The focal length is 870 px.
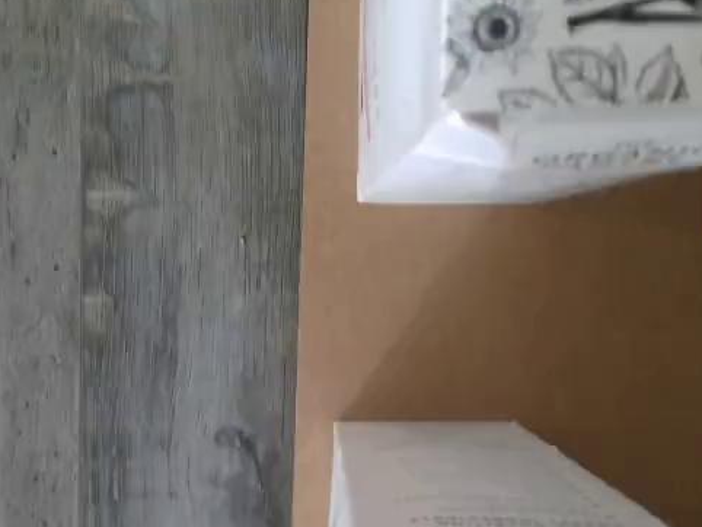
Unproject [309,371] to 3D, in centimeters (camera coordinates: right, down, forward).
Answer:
(-1.5, 3.9, 31.0)

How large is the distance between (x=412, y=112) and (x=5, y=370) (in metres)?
0.268

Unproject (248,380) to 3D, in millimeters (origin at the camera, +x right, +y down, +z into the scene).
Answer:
(-45, 51, 378)

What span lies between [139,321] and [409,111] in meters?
0.236

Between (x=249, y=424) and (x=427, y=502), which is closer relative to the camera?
(x=427, y=502)

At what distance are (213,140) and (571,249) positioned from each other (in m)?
0.159

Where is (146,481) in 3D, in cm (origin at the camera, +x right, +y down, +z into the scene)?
(-8.8, 9.3, 37.4)

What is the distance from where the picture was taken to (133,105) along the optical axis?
1.226ft

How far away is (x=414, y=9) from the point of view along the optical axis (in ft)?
0.520

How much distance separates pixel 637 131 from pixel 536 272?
0.181 m

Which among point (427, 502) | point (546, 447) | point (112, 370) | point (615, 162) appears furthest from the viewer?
point (112, 370)

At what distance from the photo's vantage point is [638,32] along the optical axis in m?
0.126

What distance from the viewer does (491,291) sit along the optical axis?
0.312 metres

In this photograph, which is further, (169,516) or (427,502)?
(169,516)

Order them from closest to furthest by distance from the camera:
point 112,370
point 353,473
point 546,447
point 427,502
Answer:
point 427,502 < point 353,473 < point 546,447 < point 112,370

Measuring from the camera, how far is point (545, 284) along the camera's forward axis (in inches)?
12.31

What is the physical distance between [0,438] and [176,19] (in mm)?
192

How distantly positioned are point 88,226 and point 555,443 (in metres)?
0.209

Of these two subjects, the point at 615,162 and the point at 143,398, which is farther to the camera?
the point at 143,398

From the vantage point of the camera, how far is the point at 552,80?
127 millimetres

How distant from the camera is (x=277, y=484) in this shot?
37.9cm

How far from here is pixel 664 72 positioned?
0.126m

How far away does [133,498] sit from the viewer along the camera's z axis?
373mm
